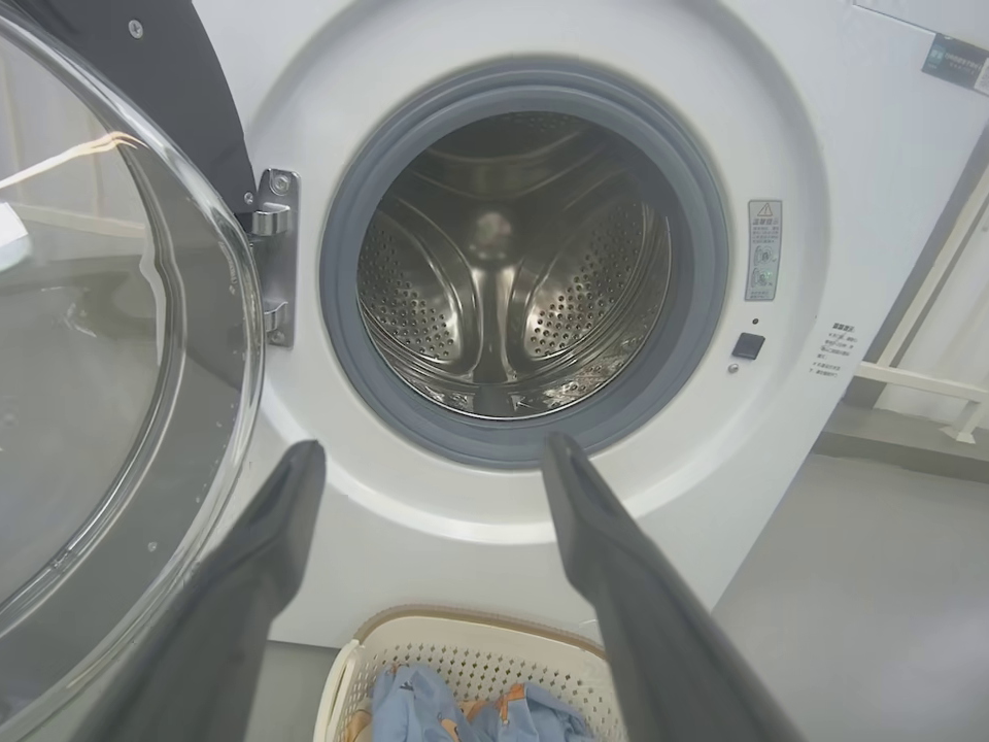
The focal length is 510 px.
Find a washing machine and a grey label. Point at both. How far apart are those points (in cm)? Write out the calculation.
Washing machine: at (412, 233), depth ≈ 42.3 cm
Grey label: at (764, 209), depth ≈ 38.4 cm
Difference in the image plane ≈ 27.4 cm
Depth difference = 42.3 − 38.4 = 3.9 cm
Total distance = √(difference in the image plane² + depth difference²) = √(27.4² + 3.9²) = 27.7 cm
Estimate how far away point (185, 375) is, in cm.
28.2
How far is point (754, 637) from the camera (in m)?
0.749
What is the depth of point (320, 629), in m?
0.570
